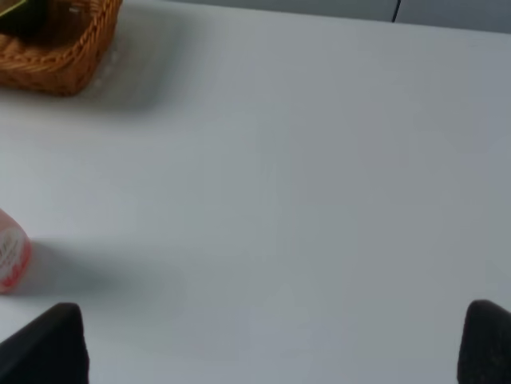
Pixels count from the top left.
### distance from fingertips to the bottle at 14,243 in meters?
0.318 m.

